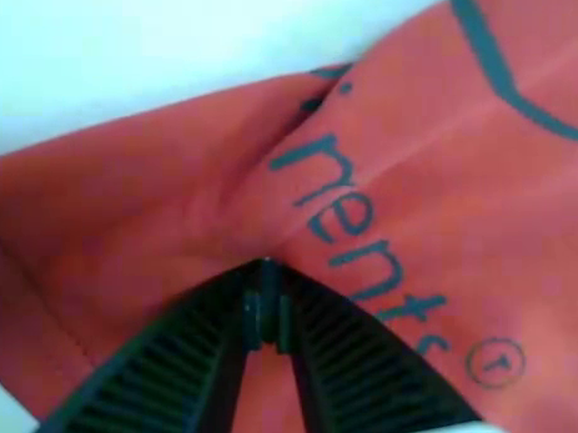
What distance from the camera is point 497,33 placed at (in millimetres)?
104

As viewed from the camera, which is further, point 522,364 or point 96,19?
point 522,364

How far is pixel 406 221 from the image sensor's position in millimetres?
123

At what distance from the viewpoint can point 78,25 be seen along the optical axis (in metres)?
0.099

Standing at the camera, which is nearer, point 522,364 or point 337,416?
point 337,416

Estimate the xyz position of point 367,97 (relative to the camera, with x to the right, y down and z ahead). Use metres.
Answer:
(0.015, -0.023, 0.109)

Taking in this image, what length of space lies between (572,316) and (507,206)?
0.129ft

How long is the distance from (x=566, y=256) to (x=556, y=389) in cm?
4.3

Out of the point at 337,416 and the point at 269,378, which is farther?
the point at 269,378

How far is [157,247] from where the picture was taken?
122 mm

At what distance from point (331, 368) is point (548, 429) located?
0.313ft

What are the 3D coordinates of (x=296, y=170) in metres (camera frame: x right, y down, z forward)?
(0.002, -0.009, 0.113)

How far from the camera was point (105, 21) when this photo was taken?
99 mm

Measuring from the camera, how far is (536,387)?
5.94 inches

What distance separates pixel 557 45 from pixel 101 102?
0.086 metres

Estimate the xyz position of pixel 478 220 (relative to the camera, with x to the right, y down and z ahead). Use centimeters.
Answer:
(4.1, 0.1, 12.3)

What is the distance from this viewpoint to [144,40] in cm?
10.2

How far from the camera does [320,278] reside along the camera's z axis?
12.8cm

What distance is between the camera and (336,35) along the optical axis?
0.104 meters

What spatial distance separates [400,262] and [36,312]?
0.082 meters

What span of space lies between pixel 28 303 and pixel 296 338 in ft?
0.203
